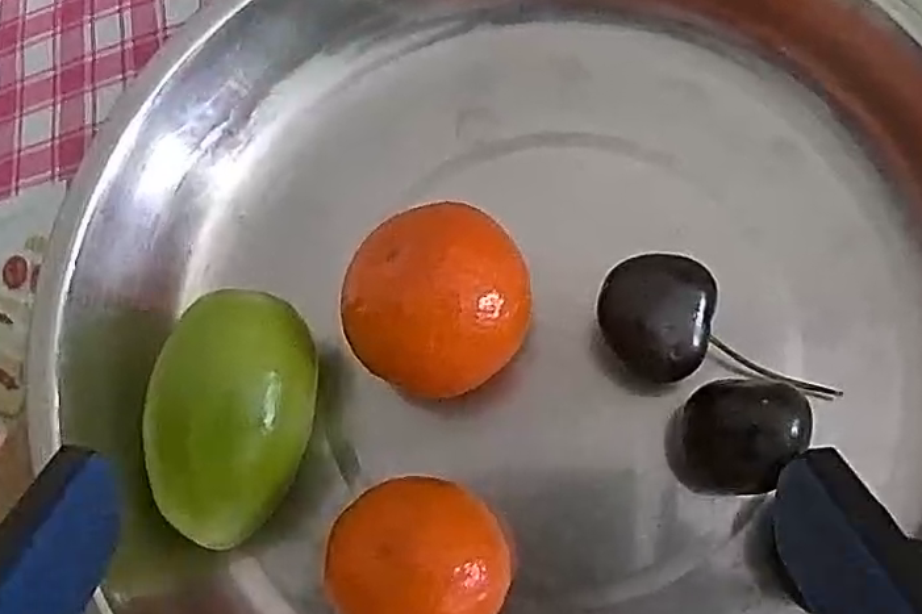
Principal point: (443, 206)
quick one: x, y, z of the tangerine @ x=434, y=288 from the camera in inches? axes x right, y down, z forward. (-0.1, 0.5, 6.3)
